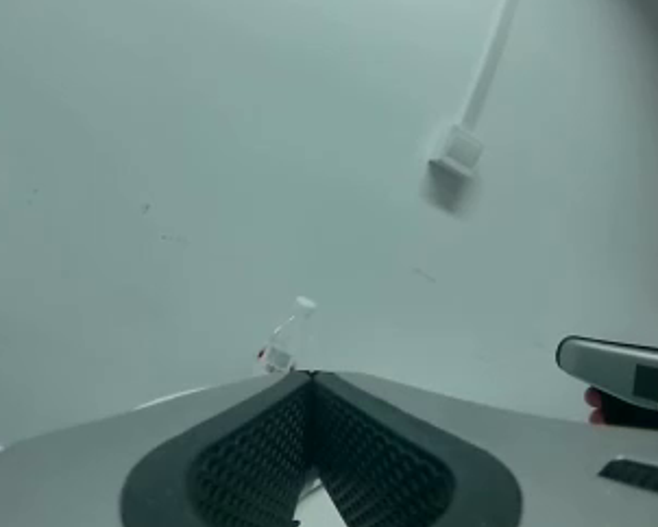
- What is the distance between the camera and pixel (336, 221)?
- ~647 mm
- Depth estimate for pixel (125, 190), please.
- ~556 mm
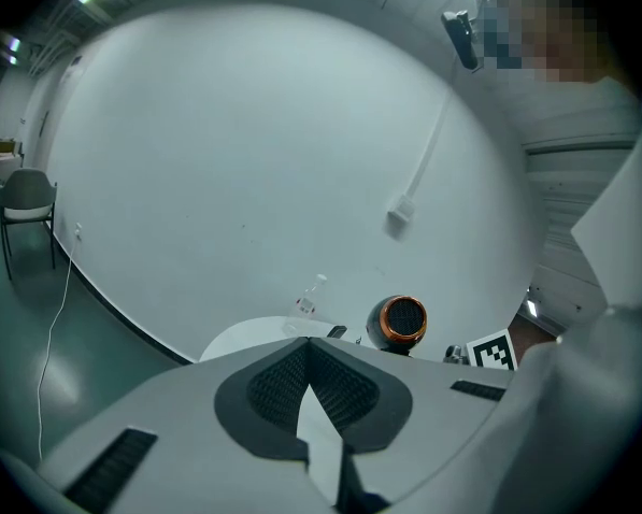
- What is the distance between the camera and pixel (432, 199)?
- ~639 mm
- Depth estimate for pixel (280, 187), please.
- ~558 mm
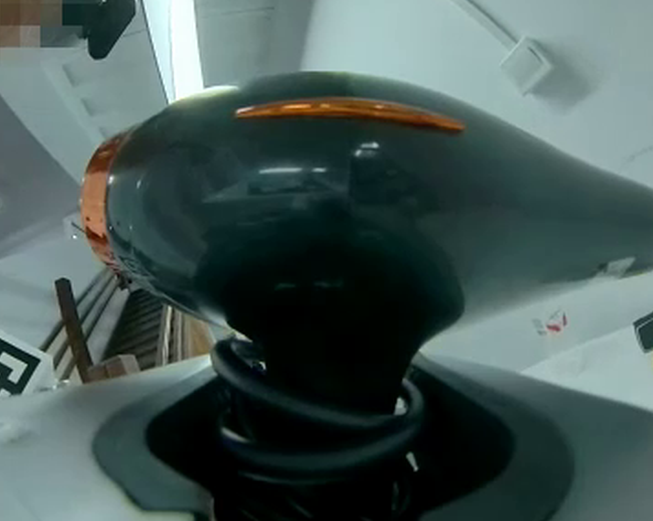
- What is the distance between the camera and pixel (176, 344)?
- ~1862 mm
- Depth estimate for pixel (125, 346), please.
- ~2807 mm
